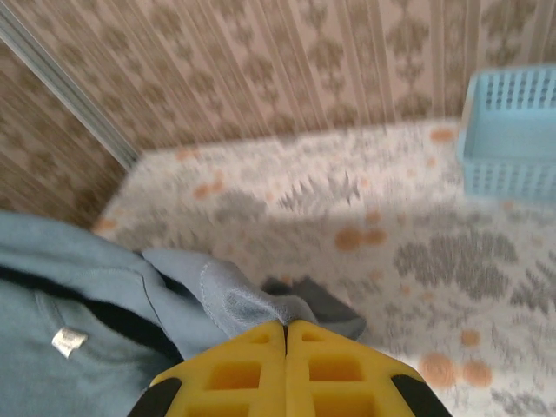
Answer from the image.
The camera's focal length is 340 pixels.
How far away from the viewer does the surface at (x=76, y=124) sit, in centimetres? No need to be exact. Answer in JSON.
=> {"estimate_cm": 87}
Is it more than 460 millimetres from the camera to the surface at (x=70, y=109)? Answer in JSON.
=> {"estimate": true}
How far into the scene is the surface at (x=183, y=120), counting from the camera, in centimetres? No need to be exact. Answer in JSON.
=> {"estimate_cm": 85}
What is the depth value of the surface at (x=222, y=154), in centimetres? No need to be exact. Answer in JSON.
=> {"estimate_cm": 82}
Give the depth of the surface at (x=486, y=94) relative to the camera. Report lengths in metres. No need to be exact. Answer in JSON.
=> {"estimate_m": 0.57}
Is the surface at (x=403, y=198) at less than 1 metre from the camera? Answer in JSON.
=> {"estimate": true}
